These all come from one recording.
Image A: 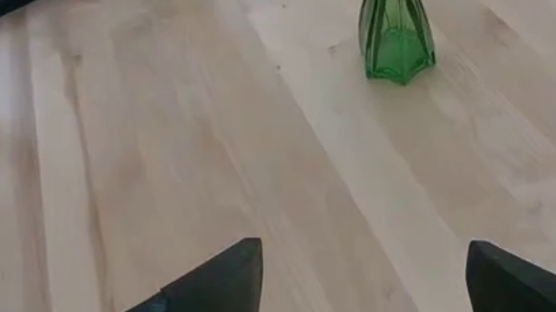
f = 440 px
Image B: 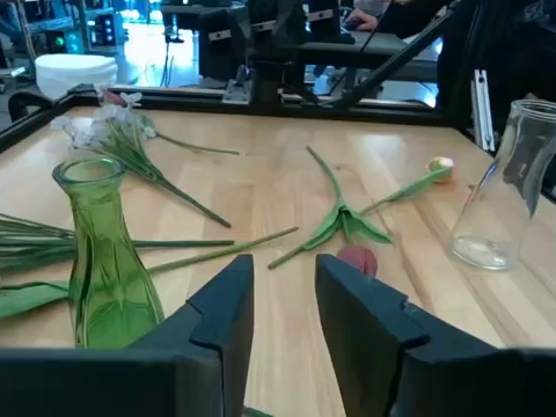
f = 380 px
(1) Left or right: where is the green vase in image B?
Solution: left
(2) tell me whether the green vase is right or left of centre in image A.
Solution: right
